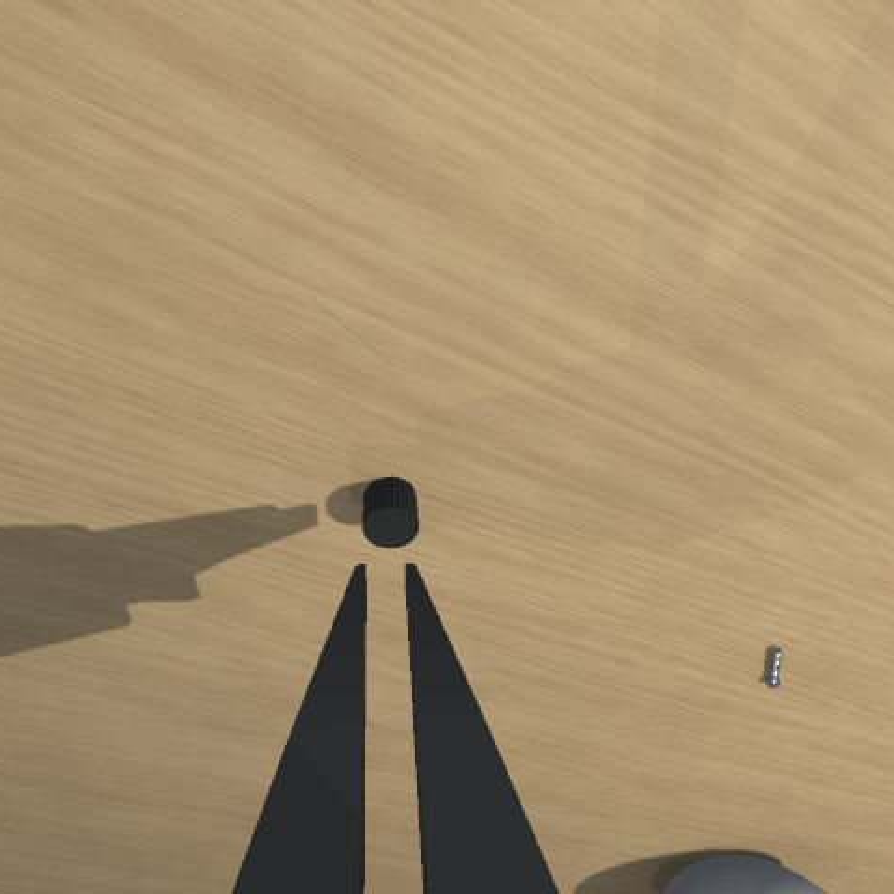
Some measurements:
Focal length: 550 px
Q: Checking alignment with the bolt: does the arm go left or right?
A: Right.
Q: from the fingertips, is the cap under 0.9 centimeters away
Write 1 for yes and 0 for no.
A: 0
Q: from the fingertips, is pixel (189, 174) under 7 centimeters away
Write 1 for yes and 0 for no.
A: 0
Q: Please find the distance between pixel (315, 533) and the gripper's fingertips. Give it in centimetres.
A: Approx. 4.6 centimeters.
